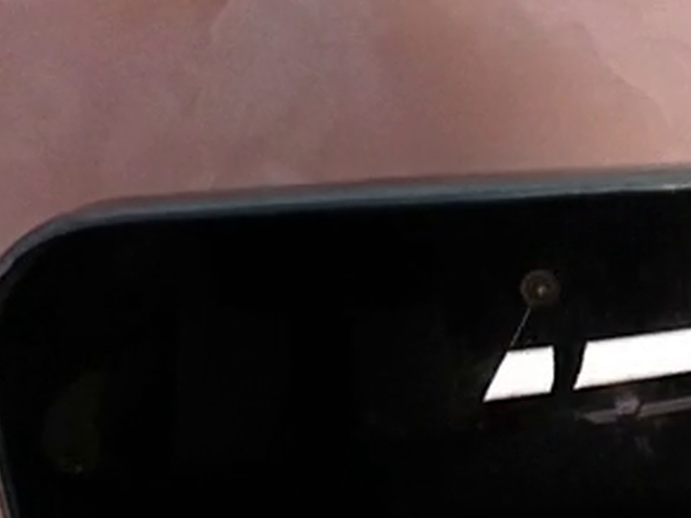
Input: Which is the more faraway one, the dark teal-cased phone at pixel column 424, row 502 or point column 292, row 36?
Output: point column 292, row 36
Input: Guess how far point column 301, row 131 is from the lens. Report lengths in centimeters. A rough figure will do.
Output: 11cm
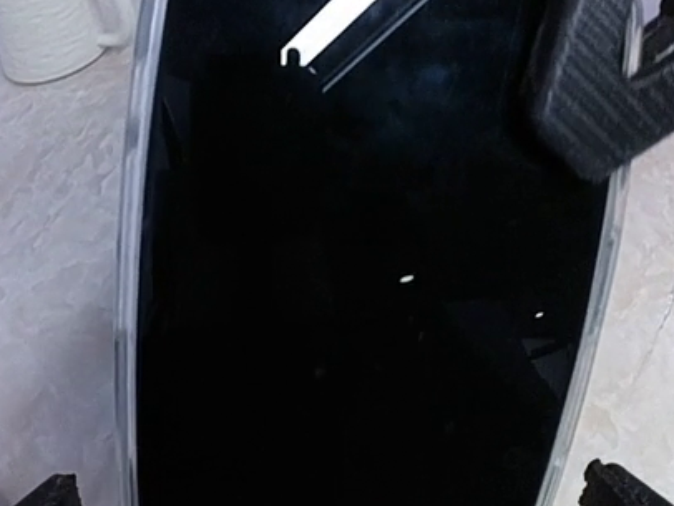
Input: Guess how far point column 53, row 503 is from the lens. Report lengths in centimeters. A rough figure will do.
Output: 9cm
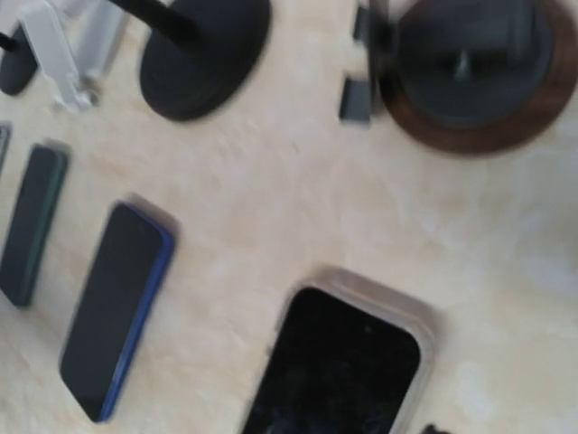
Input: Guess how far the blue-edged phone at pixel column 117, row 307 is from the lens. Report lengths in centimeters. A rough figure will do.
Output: 29cm
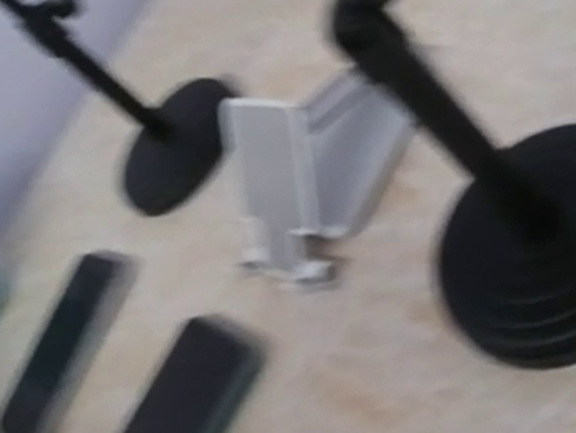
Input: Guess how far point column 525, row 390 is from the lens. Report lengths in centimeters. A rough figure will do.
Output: 33cm
